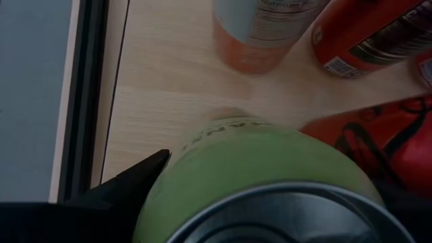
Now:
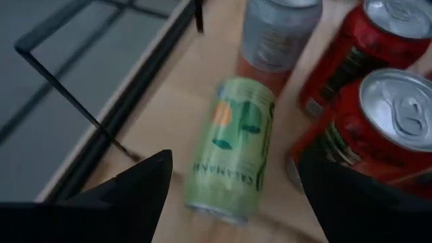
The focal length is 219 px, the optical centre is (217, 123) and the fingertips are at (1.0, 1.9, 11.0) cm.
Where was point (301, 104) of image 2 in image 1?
[319, 63]
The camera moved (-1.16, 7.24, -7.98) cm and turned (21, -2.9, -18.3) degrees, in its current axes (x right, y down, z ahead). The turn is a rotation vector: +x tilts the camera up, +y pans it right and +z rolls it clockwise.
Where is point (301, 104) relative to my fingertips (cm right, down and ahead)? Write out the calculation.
Match in image 1: (319, 63)
Lens distortion: small
Corrected for the turn = (319, 63) rotated by (-21, 2.9, 18.3) degrees = (333, 180)
Parallax in y = 180 - 104 = 76 px
Pixels from centre = 180 - 123 = 57 px
Depth = (focal length * move down - pixels from centre * move ahead) / parallax = (219 * 7.24 - 57 * (-7.98)) / 76 = (1585.56 - (-454.86)) / 76 = 2040.42 / 76 = 26.8 cm
Right of the camera = (x - centre x) * depth / focal length = (301 - 217) * 26.8 / 219 = 10.3 cm
Down from the camera = (y - centre y) * depth / focal length = (104 - 123) * 26.8 / 219 = -2.3 cm
Offset = (right, down, depth) - fingertips = (10.3, -2.3, 26.8) - (1.0, 1.9, 11.0) = (9.3, -4.2, 15.8) cm
Between the fingers? no
